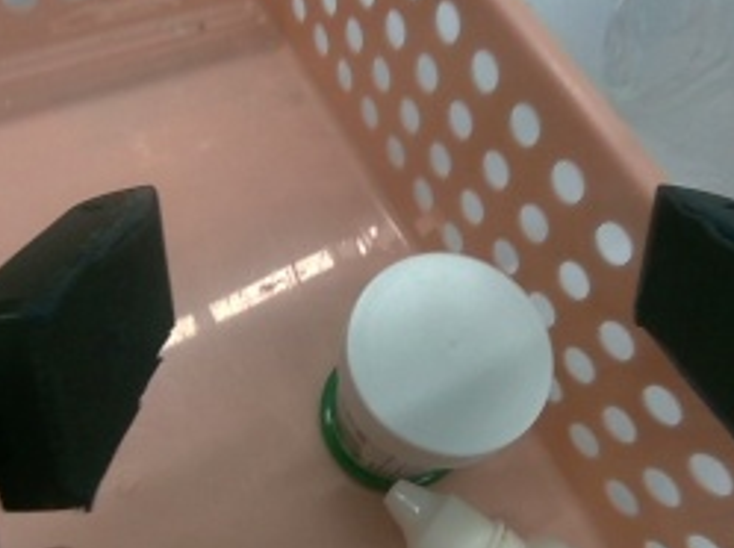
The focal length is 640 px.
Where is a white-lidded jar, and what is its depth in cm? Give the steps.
Pixel: (443, 375)
Edge pixels: (381, 274), (474, 461)
Span in the image = √((474 − 381)² + (461 − 274)²) = 209 px
Real span ≈ 3.8 cm
Distance = focal length × real span ÷ span in the image = 640 × 3.8 ÷ 209 = 11.6 cm
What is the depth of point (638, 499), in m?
0.141
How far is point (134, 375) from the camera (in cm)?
8.8
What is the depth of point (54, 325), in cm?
6.8
